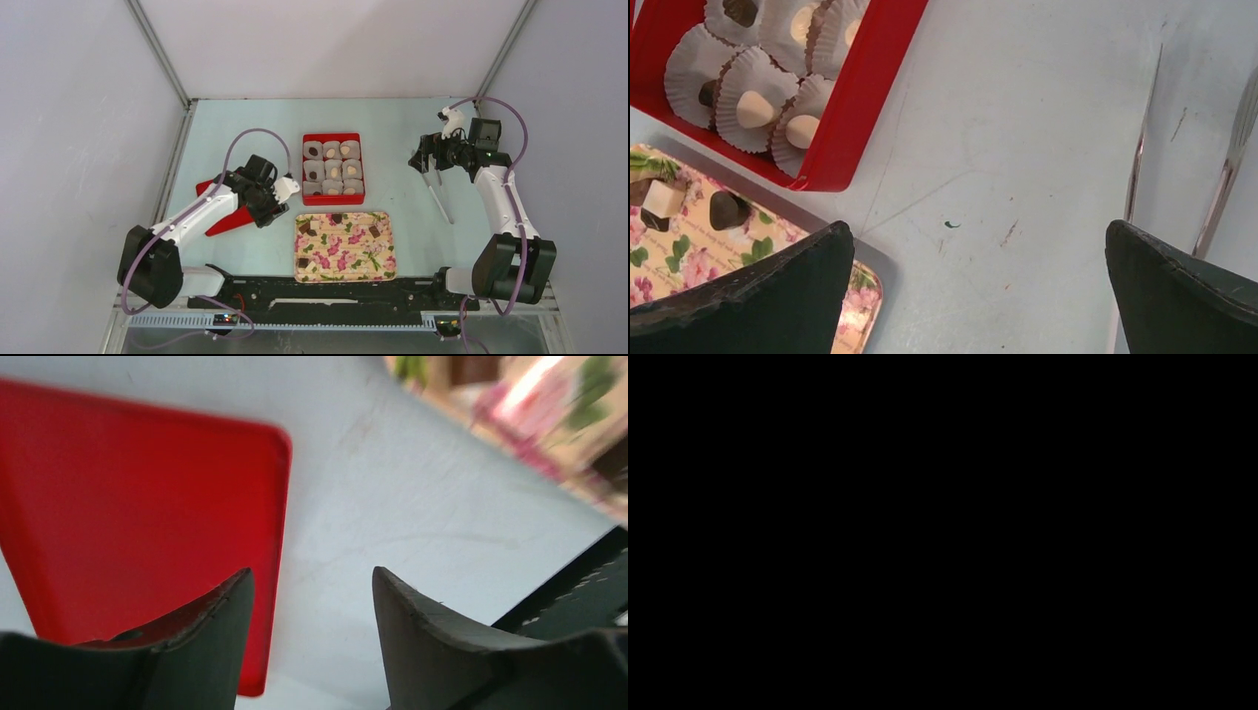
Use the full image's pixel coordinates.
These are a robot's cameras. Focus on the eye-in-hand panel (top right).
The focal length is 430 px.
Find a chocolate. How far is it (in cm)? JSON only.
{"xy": [727, 208], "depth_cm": 36.0}
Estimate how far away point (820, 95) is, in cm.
34.6
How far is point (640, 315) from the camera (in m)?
0.07
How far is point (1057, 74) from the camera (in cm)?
31.9
